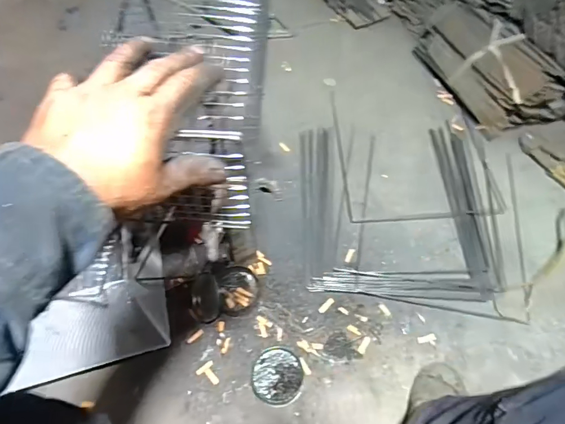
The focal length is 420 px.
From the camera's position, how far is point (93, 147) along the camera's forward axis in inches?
9.33

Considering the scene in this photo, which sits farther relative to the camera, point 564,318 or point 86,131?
point 564,318

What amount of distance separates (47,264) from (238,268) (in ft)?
2.222

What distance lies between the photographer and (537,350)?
803 millimetres

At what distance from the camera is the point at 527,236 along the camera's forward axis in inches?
36.07

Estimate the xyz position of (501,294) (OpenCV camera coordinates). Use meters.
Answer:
(0.450, 0.169, 0.855)

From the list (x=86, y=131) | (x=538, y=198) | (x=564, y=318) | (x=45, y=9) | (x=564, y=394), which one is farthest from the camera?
(x=538, y=198)

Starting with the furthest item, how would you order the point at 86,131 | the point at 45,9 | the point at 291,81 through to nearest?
the point at 291,81
the point at 45,9
the point at 86,131

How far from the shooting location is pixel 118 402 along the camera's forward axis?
29.93 inches

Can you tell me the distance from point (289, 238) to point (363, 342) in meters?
0.272

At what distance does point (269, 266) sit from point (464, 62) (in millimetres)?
692

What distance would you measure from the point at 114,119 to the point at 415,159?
0.889 metres

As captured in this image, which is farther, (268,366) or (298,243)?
(298,243)

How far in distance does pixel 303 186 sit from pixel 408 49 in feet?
1.742

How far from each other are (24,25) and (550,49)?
42.27 inches

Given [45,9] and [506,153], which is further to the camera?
[506,153]

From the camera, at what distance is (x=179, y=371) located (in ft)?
2.590

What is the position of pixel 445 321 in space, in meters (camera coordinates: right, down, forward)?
(0.328, 0.219, 0.835)

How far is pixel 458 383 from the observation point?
745 mm

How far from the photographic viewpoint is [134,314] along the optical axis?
690 mm

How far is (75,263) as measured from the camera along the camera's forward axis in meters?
0.237

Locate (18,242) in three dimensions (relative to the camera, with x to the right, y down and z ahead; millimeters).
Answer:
(-126, 14, 198)

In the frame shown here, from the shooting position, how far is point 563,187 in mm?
965
